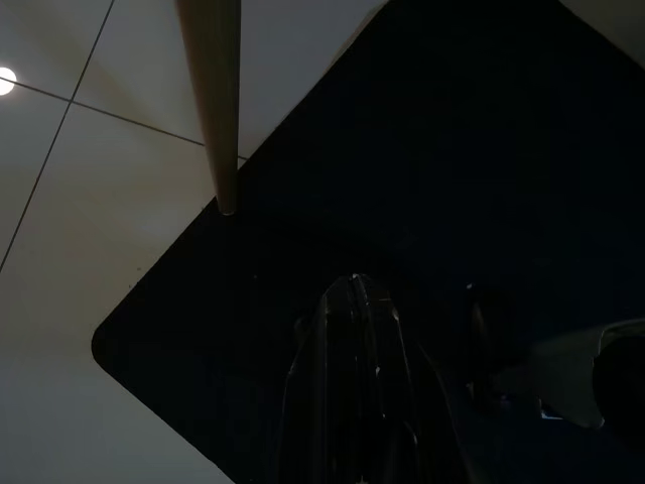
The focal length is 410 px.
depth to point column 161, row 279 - 634 mm.
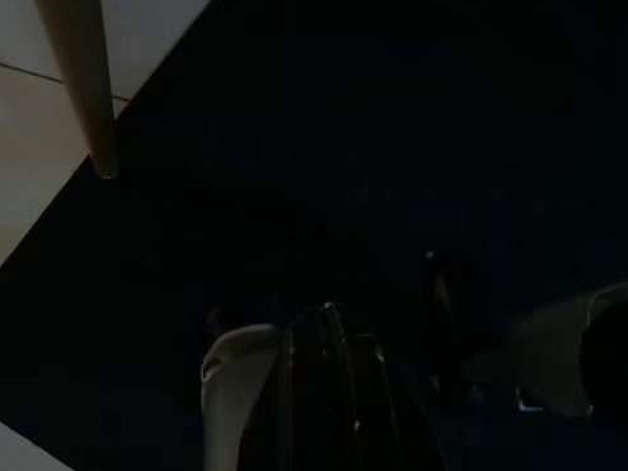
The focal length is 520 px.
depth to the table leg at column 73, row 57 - 377 mm.
